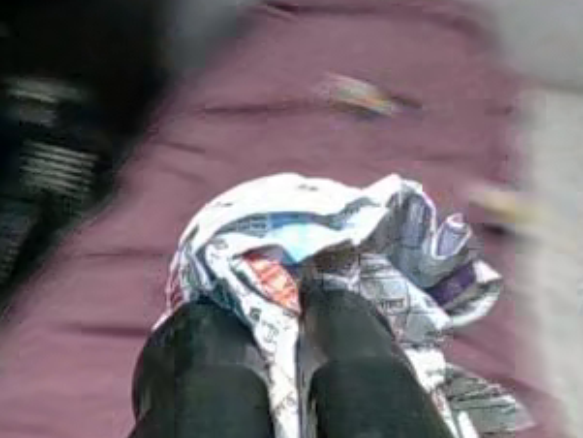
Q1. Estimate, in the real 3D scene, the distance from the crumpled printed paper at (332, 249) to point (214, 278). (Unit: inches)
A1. roughly 0.6 in

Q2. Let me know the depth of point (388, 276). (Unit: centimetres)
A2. Point (388, 276) sits about 10.6 cm away.

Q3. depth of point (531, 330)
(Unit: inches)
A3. I'd estimate 31.5 in.

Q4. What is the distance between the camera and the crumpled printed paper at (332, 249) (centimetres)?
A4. Maybe 9.6 cm.

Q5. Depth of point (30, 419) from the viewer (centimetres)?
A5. Its depth is about 57.9 cm.

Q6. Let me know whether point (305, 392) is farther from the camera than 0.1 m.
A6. No

